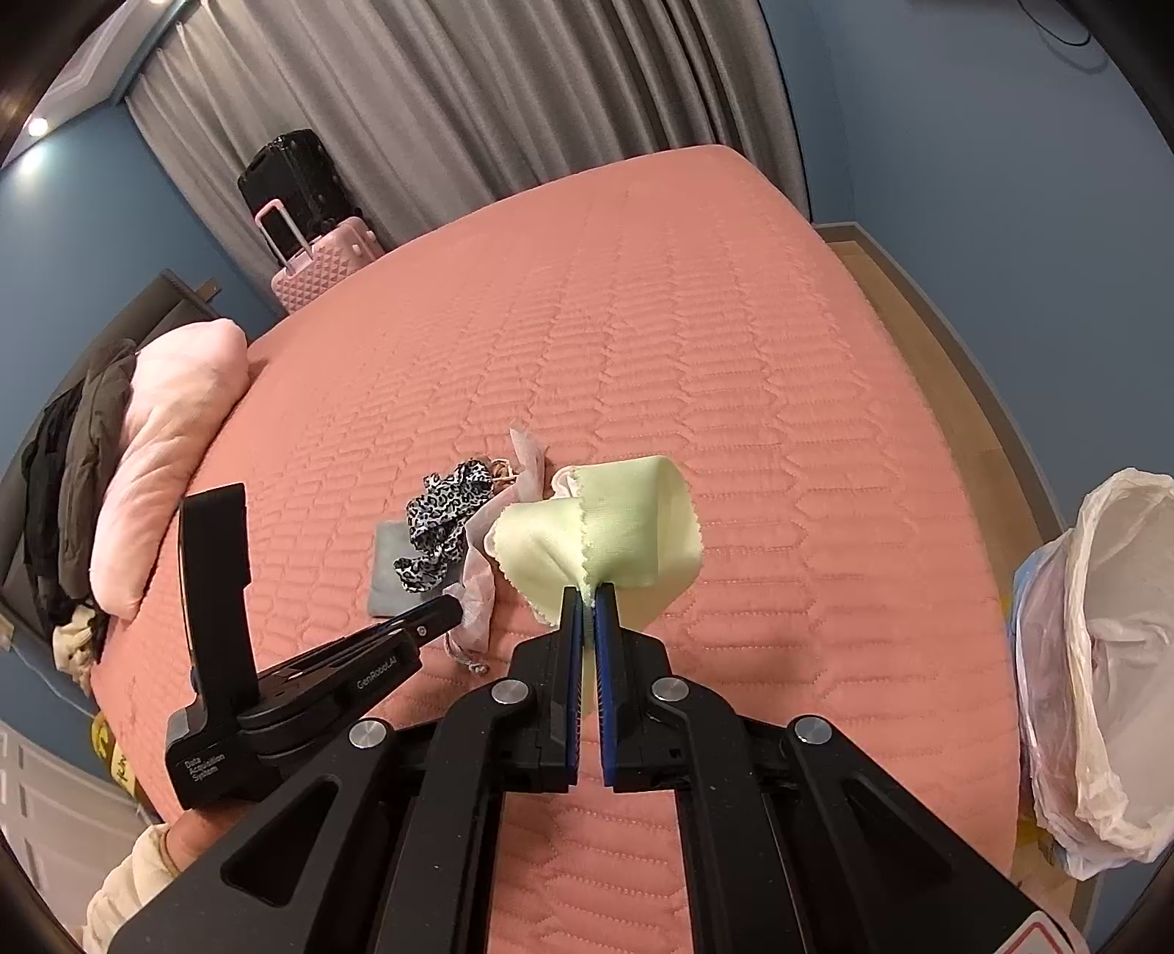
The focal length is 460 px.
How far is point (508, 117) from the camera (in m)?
1.09
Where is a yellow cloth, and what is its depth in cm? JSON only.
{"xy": [625, 529], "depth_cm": 12.4}
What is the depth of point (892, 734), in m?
0.15
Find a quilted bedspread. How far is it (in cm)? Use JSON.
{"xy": [770, 410], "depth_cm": 28.3}
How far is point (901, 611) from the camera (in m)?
0.18
